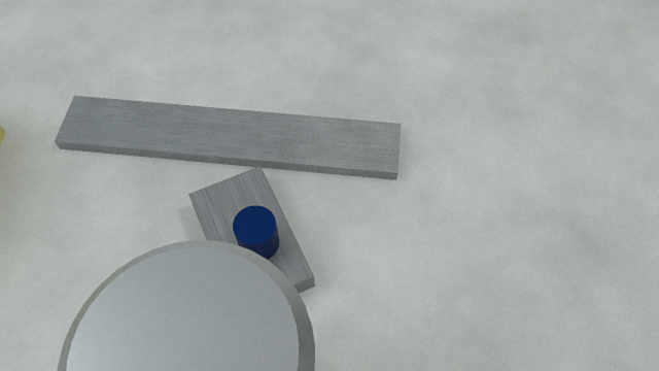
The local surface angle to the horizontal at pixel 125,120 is 0 deg.
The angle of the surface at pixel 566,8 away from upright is 90 deg.
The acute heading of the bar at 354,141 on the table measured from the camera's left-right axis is 6 deg.
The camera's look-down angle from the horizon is 60 deg.
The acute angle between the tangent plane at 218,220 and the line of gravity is 90 deg.
